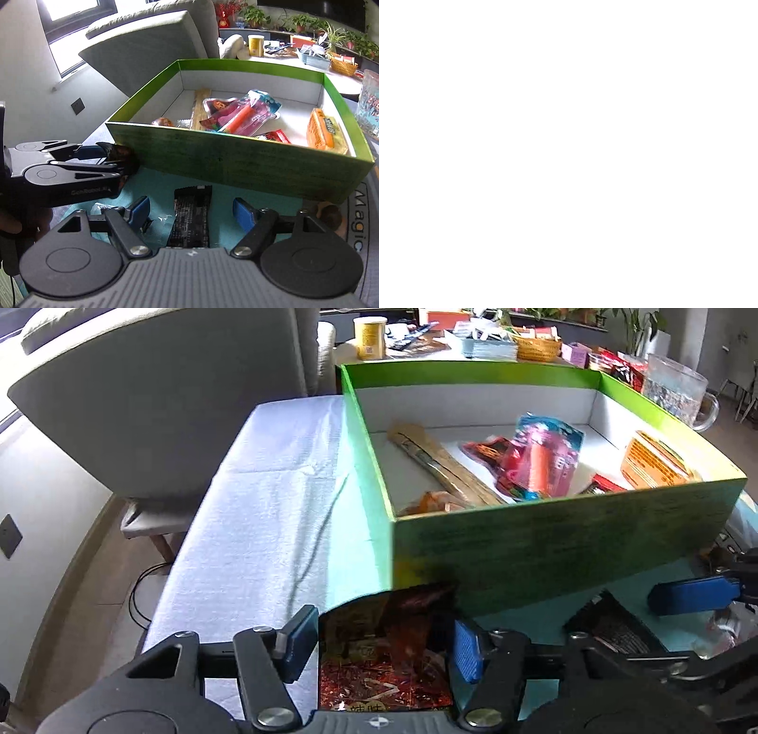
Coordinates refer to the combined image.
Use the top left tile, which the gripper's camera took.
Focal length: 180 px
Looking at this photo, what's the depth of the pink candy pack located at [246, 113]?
Close to 0.230 meters.
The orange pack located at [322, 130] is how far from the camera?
Estimated at 0.151 meters.
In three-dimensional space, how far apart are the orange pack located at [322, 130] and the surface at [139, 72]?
roughly 0.727 meters
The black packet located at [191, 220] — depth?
The depth is 0.148 meters.
